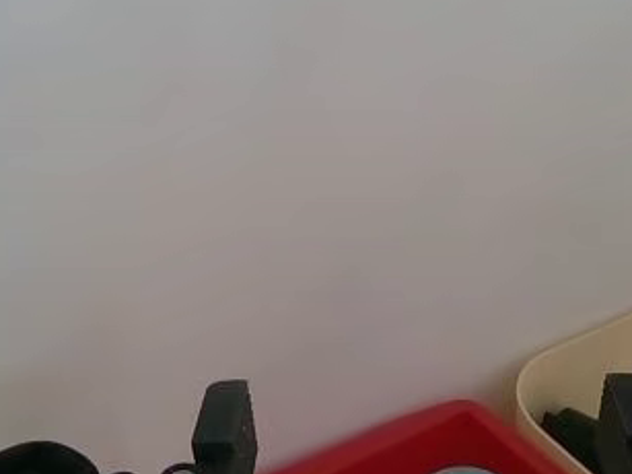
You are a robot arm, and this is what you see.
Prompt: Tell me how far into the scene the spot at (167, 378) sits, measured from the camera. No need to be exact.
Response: Approximately 0.36 m.

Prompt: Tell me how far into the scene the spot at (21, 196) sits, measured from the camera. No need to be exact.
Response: Approximately 0.29 m.

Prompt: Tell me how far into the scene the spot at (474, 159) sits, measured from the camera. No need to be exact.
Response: Approximately 0.39 m.

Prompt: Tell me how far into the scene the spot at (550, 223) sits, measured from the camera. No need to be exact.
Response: Approximately 0.45 m.

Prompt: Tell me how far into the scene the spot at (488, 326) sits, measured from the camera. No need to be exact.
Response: Approximately 0.45 m.

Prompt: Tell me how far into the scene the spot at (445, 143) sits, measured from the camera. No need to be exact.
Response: Approximately 0.38 m.

